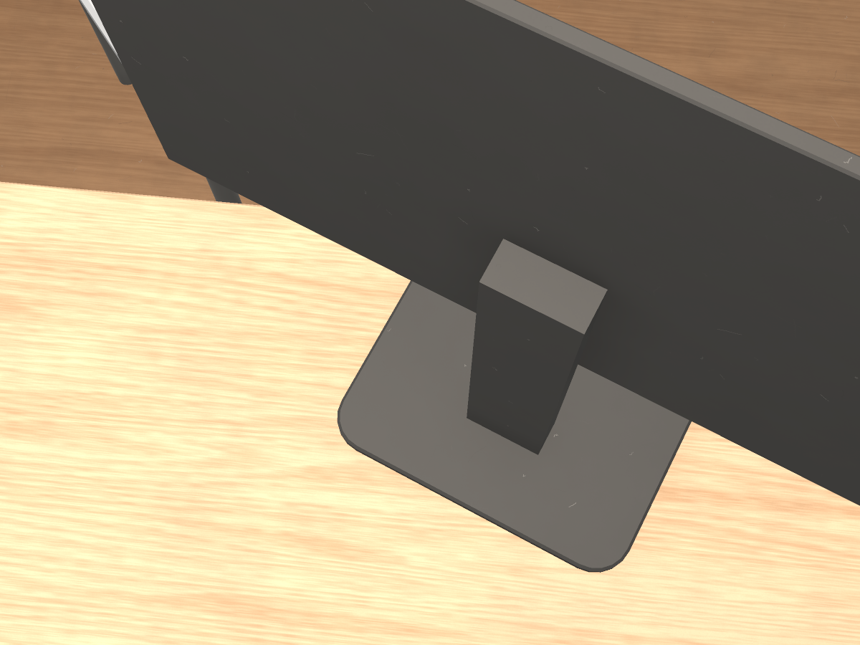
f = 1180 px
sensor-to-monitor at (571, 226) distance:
51.8 centimeters
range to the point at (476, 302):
67.2 centimeters
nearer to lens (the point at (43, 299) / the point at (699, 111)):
the point at (699, 111)
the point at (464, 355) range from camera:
82.8 centimeters
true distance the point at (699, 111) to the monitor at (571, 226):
13.5 centimeters
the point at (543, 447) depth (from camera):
80.7 centimeters
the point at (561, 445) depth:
80.7 centimeters
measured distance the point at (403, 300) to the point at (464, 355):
5.9 centimeters
